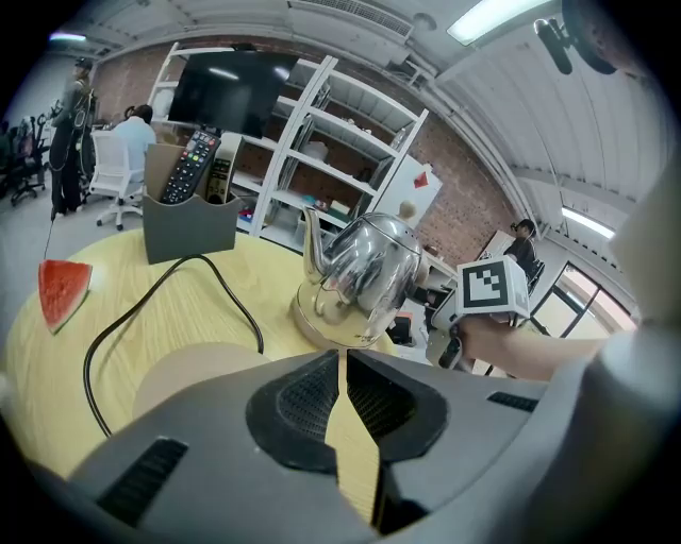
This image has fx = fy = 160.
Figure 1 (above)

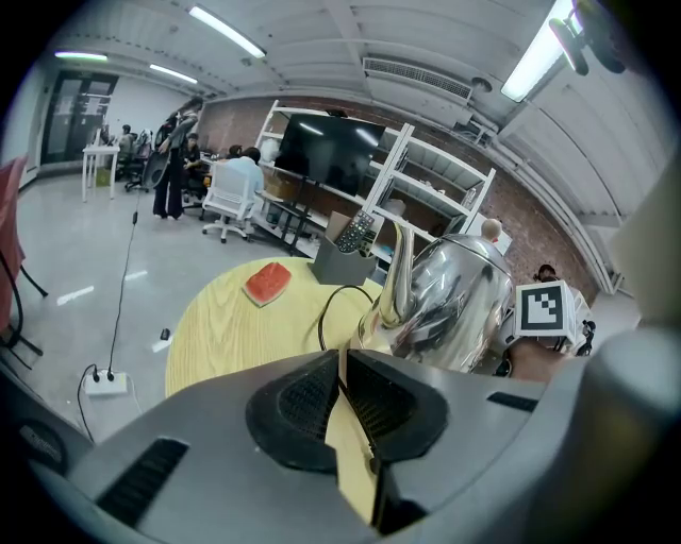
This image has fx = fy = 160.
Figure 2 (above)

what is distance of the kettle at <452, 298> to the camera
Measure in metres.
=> about 0.15m
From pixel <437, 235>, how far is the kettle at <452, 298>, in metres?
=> about 1.96m
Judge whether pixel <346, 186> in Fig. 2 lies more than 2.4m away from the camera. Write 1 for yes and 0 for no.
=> 0
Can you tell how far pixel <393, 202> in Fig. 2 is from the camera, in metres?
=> about 1.85m
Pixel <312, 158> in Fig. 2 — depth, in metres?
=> about 1.49m
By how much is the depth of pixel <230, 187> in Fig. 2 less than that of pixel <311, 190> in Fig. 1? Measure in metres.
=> 0.45m
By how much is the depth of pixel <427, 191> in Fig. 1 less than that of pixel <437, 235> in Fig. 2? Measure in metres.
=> 0.26m
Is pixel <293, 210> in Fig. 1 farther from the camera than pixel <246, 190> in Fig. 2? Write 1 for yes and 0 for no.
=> 1
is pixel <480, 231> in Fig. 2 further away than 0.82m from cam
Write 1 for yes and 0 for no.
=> 1
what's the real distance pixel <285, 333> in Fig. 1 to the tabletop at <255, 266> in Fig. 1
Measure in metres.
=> about 0.15m
